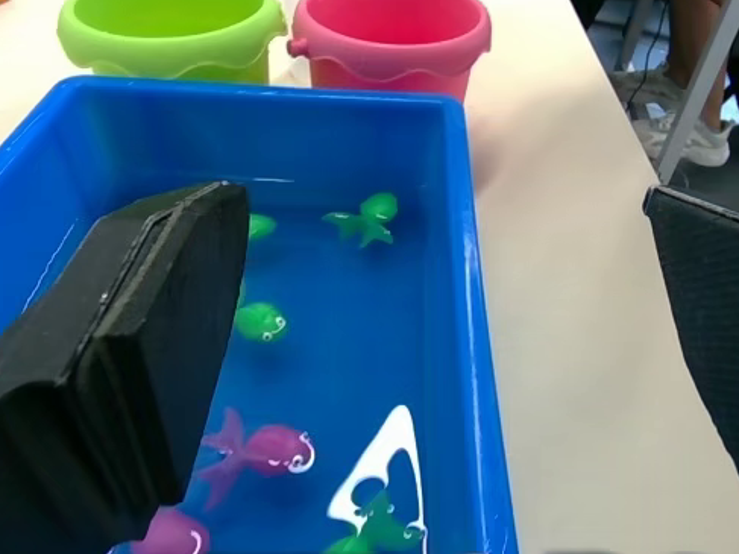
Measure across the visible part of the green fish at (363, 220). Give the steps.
Real span ≈ 3.2 cm
Endpoints: (335, 224), (393, 217)
Span in pixels = √((393 - 335)² + (224 - 217)²) = 58 px
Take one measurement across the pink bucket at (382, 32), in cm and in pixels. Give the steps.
Real span ≈ 11.3 cm
Endpoints: (292, 25), (490, 42)
Span in pixels = √((490 - 292)² + (42 - 25)²) = 199 px
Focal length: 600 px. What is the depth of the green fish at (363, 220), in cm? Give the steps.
Depth = focal length · real span / span in pixels = 600 · 3.2 / 58 = 33.1 cm
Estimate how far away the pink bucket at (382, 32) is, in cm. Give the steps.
Depth = focal length · real span / span in pixels = 600 · 11.3 / 199 = 34.1 cm
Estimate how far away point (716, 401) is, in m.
0.080
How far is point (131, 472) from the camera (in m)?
0.064
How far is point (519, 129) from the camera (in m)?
0.440
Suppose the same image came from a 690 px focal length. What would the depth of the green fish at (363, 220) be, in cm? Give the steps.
Depth = focal length · real span / span in pixels = 690 · 3.2 / 58 = 38.1 cm
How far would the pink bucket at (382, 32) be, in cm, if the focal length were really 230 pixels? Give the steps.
Depth = focal length · real span / span in pixels = 230 · 11.3 / 199 = 13.1 cm
